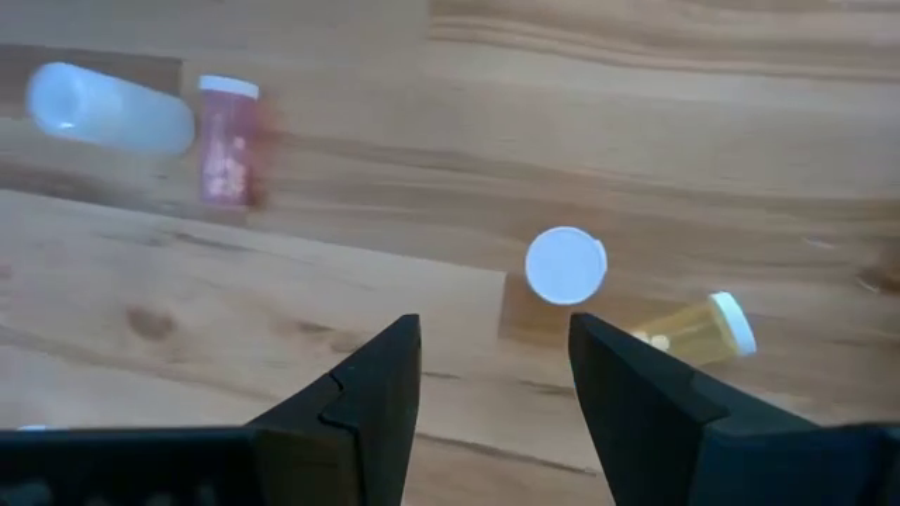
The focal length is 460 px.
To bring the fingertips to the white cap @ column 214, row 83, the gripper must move 13.1 cm to the left, 5.6 cm up and 14.2 cm forward.
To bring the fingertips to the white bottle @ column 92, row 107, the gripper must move 17.1 cm to the left, 4.7 cm up and 11.0 cm forward.
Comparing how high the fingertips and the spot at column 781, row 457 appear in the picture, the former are higher.
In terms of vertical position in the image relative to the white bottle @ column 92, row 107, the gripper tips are further down.
